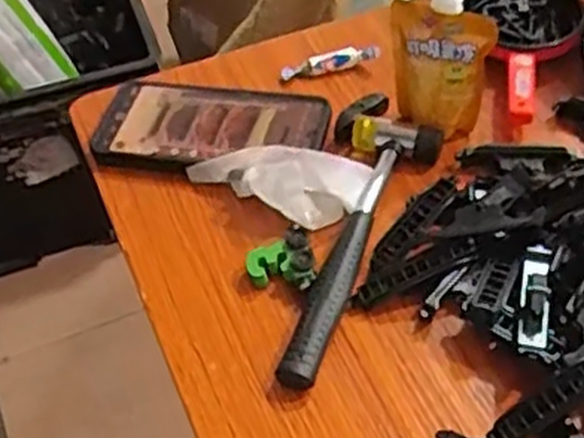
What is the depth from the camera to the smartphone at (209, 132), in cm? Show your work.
Edges: (99, 120), (326, 140)
Real span across the line of sight ≈ 16.1 cm
Apparent span = √((326 − 99)² + (140 − 120)²) = 228 px
Focal length ≈ 840 px
Depth = focal length × real span ÷ apparent span = 840 × 16.1 ÷ 228 = 59.3 cm
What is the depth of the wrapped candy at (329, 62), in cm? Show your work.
Edges: (280, 75), (379, 51)
Real span across the line of sight ≈ 7.8 cm
Apparent span = √((379 − 280)² + (75 − 51)²) = 102 px
Depth = focal length × real span ÷ apparent span = 840 × 7.8 ÷ 102 = 64.2 cm
